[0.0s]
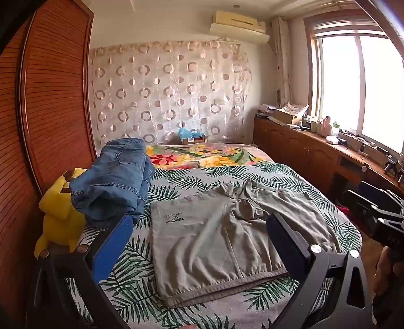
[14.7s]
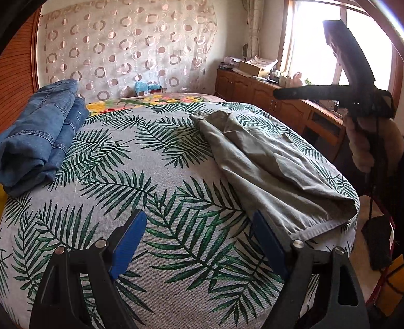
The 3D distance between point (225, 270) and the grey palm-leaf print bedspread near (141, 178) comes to 0.14 metres.
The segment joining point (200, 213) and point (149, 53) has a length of 1.99 metres.
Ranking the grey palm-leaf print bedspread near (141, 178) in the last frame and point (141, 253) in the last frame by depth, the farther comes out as the grey palm-leaf print bedspread near (141, 178) in the last frame.
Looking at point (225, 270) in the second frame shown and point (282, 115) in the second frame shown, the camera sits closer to point (225, 270) in the second frame shown.
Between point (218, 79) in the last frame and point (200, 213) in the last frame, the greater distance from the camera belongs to point (218, 79) in the last frame.
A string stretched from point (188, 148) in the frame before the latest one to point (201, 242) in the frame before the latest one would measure 1.22 metres.
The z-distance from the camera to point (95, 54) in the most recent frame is 1.18 metres.
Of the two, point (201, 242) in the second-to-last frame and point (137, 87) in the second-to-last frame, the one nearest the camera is point (201, 242) in the second-to-last frame.
